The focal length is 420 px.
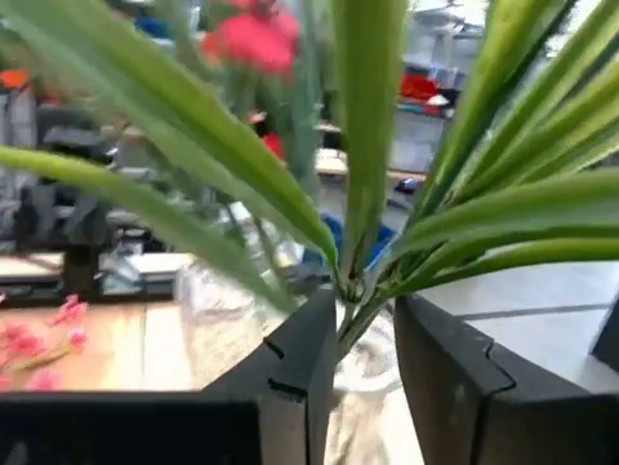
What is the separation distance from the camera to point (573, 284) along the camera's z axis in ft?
10.600

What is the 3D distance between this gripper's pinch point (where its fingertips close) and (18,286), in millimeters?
663

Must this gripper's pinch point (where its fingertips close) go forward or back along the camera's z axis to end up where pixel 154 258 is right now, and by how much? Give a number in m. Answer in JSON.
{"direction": "forward", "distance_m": 0.654}

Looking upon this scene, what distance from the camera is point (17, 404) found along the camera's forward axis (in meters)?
0.035

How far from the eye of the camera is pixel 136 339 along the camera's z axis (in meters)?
0.570

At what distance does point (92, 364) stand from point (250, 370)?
534 millimetres

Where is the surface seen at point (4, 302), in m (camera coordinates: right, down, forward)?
(-0.419, 0.097, 0.575)

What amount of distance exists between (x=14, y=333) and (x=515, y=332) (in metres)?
2.445

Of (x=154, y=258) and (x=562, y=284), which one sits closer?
(x=154, y=258)

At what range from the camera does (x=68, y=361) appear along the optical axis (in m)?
0.511

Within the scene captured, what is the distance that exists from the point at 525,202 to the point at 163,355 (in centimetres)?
54.1

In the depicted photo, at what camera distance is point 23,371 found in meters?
0.476

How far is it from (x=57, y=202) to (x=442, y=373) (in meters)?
0.463

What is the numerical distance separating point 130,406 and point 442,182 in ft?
0.314

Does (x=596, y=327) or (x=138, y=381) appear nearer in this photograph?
(x=138, y=381)

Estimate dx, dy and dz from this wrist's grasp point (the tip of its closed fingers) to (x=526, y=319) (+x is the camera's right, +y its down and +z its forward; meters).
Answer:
(1.338, 0.522, 2.414)

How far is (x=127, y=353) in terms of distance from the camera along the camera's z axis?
21.28 inches

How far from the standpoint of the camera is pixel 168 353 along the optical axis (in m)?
0.552

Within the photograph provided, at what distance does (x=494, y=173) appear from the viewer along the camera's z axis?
0.106 meters

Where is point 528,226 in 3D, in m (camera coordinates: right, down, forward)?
(0.052, -0.001, 0.096)

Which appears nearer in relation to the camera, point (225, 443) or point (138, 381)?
point (225, 443)

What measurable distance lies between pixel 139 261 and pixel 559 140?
0.735m

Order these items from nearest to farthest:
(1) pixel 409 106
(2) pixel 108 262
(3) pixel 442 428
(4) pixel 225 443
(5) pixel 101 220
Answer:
(4) pixel 225 443
(3) pixel 442 428
(5) pixel 101 220
(2) pixel 108 262
(1) pixel 409 106

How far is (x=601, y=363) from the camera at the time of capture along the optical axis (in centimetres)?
217.8

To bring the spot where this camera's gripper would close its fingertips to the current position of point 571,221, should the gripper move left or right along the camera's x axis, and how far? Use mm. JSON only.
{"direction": "right", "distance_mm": 47}

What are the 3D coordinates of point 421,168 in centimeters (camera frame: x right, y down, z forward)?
(70.9, -40.5, 260.9)

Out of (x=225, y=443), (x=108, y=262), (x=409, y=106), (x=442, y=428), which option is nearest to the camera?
(x=225, y=443)
